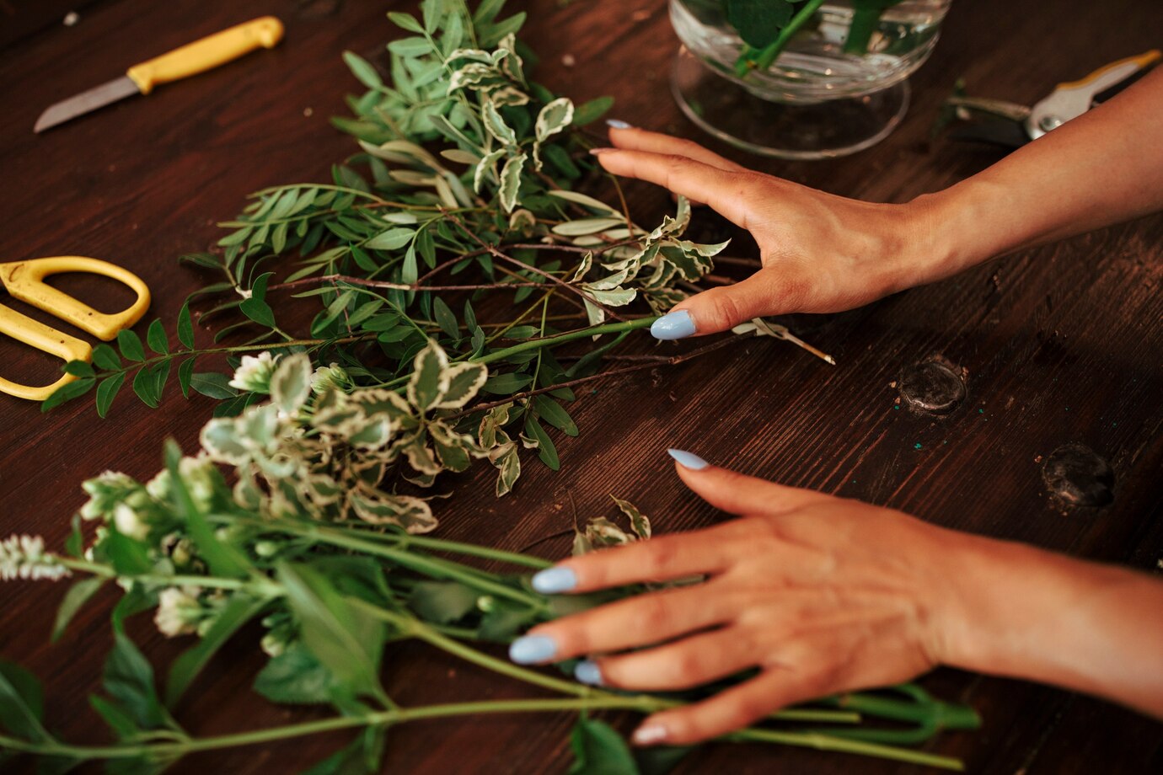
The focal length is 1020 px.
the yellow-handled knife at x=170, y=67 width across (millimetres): 17
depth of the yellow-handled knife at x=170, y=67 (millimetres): 622
